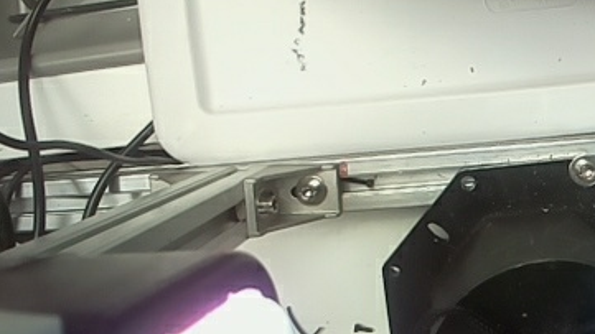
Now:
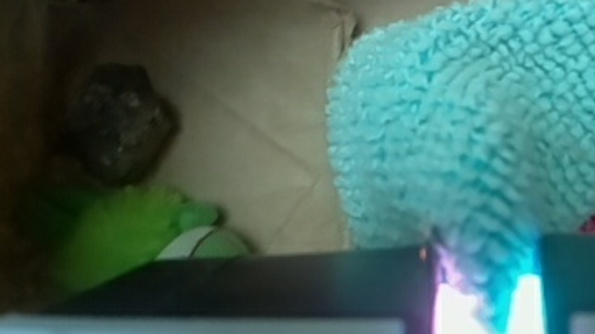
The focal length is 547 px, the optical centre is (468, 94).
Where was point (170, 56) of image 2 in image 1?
out of view
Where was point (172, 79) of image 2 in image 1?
out of view
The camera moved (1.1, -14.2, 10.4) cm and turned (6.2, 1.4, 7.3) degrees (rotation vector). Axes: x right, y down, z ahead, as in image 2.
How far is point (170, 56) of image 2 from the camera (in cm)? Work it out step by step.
Same point in image 1: out of view, so can't triangulate
Depth ≈ 19.6 cm
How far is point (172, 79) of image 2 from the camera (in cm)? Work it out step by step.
Same point in image 1: out of view, so can't triangulate
Depth ≈ 19.5 cm
